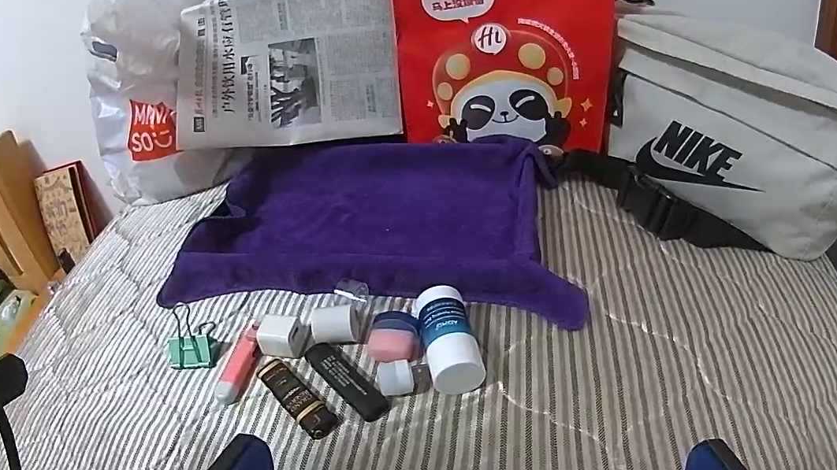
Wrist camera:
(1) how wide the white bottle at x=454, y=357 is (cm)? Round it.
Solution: 3 centimetres
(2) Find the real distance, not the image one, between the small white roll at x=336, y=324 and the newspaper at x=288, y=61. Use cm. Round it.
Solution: 34 centimetres
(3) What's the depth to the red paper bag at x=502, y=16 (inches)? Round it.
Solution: 17 inches
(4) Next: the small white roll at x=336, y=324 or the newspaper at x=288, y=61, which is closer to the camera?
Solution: The small white roll
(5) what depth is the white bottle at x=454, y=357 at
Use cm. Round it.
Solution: 31 centimetres
